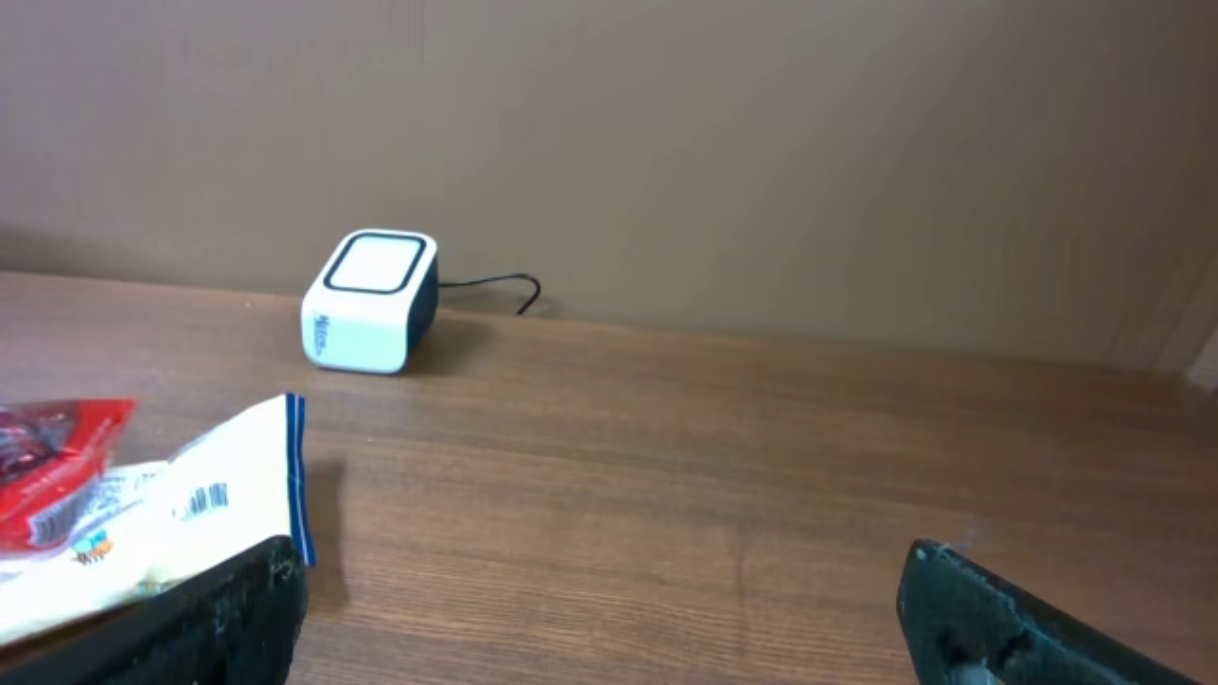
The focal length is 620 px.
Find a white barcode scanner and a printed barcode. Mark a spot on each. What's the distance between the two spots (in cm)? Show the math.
White barcode scanner: at (370, 303), depth ≈ 49.3 cm
Printed barcode: at (210, 497), depth ≈ 30.2 cm
Difference in the image plane ≈ 10.7 cm
Depth difference = 49.3 - 30.2 = 19.1 cm
Distance = √(difference in the image plane² + depth difference²) = √(10.7² + 19.1²) = 21.9 cm
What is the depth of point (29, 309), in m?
0.579
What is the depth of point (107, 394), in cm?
45.8
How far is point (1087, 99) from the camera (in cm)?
51.3
